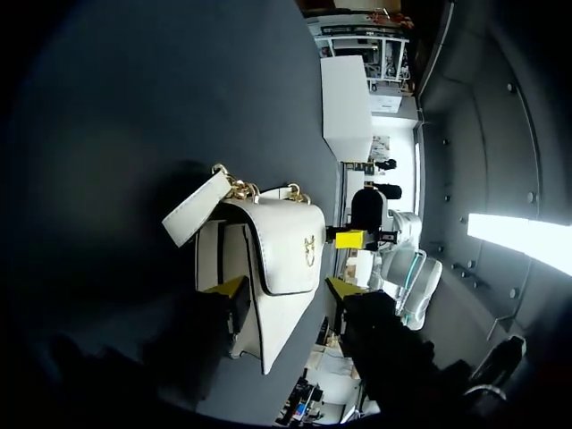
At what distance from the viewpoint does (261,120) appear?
208mm

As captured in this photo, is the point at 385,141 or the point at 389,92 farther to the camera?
the point at 385,141

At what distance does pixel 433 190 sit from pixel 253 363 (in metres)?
5.071

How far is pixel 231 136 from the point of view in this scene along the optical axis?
164 millimetres

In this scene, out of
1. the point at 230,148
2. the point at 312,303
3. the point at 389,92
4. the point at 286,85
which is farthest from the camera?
the point at 389,92

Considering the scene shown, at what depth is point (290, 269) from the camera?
0.512ft

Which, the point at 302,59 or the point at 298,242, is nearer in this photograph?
the point at 298,242

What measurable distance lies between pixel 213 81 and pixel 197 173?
84 millimetres

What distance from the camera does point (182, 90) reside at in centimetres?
10.1

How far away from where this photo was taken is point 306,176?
0.395 m

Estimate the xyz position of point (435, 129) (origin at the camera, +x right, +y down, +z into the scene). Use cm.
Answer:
(373.6, -209.3, 324.6)

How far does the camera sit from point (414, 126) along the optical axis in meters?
3.946

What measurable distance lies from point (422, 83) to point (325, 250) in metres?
5.030

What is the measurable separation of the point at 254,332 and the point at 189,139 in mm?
147

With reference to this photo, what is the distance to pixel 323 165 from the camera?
564 millimetres

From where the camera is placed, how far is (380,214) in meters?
0.316

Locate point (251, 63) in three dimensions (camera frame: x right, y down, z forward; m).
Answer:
(-0.040, -0.177, 0.168)

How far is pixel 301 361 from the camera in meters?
0.572

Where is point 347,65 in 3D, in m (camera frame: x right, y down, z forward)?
(0.206, -0.494, 0.465)

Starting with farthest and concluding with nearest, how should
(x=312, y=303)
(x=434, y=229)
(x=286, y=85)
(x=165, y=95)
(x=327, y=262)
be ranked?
1. (x=434, y=229)
2. (x=327, y=262)
3. (x=312, y=303)
4. (x=286, y=85)
5. (x=165, y=95)

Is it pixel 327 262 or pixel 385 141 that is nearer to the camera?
pixel 327 262

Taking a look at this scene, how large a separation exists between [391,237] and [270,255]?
24.2 cm

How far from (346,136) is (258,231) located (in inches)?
19.10
